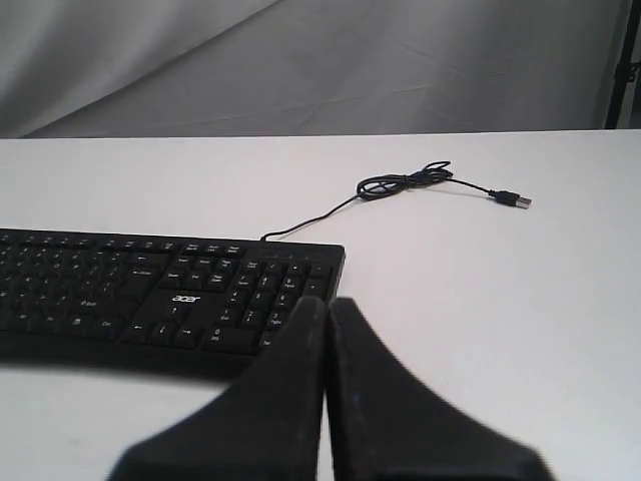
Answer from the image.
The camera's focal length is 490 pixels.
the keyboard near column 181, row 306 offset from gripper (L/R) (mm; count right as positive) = -105
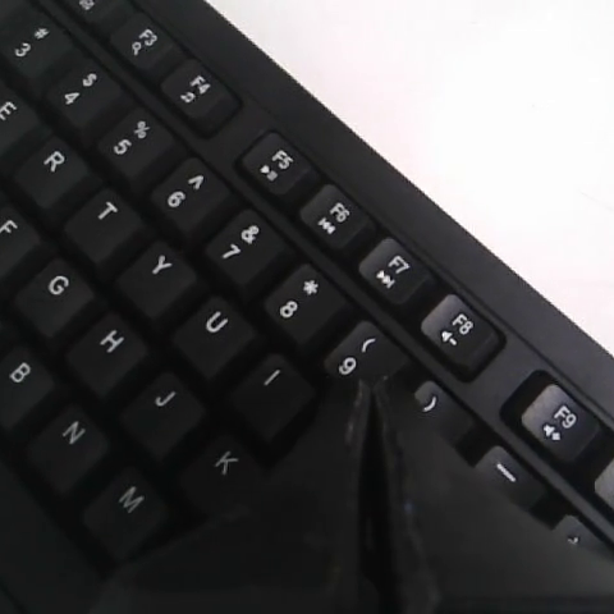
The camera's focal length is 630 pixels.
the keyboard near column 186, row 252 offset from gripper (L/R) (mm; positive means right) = -42
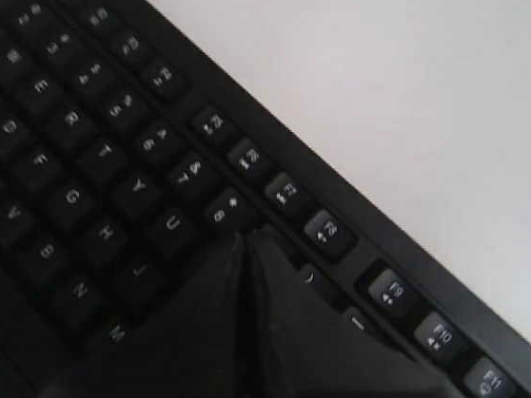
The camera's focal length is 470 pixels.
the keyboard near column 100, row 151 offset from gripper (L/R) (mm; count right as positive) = -51
